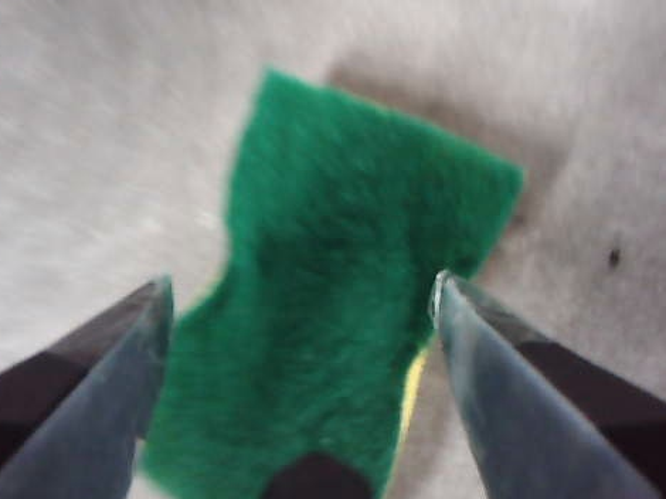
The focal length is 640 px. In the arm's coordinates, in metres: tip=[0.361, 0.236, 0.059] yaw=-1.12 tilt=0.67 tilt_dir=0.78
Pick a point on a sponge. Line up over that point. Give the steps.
Sponge: pixel (357, 199)
Going straight down, the gripper lands at: (341, 300)
Error right in the image ≈ 0.005 m
Error up in the image ≈ 0.026 m
Image right, in the arm's axes = (cos(yaw), sin(yaw)) = (cos(-1.12), sin(-1.12)) = (0.436, -0.900)
Image up, in the arm's axes = (-sin(yaw), cos(yaw)) = (0.900, 0.436)
Move = error right × image right + error up × image up = 0.005 × (0.436, -0.900) + 0.026 × (0.900, 0.436) = (0.026, 0.007) m
Target = tip + move = (0.361, 0.236) + (0.026, 0.007) = (0.387, 0.243) m
Distance to move = √(0.026² + 0.007²) = 0.027 m
Lined up before moving (within 0.02 m)? 0.027 ≥ 0.02, so no
